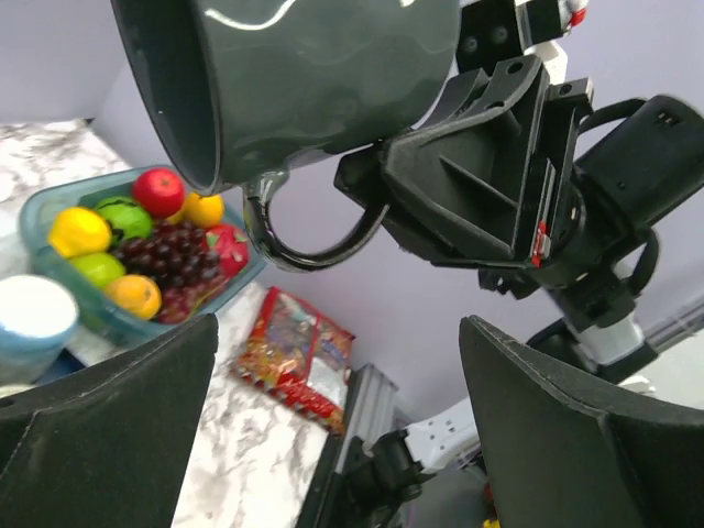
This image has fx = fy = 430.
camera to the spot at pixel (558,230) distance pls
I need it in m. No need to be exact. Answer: ~0.20 m
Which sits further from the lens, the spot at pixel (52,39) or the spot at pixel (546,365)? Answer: the spot at pixel (52,39)
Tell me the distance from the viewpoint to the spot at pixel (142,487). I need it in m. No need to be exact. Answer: ~0.10 m
